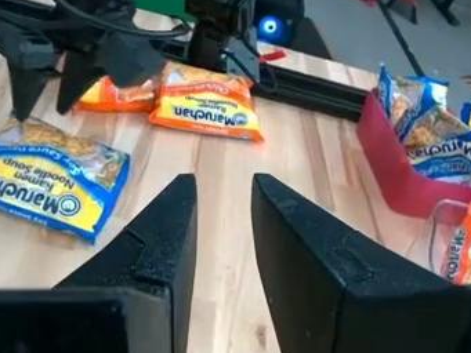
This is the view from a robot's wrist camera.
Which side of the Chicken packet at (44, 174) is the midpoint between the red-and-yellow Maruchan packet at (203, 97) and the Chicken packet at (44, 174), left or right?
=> right
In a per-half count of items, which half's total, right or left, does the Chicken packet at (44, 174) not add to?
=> right
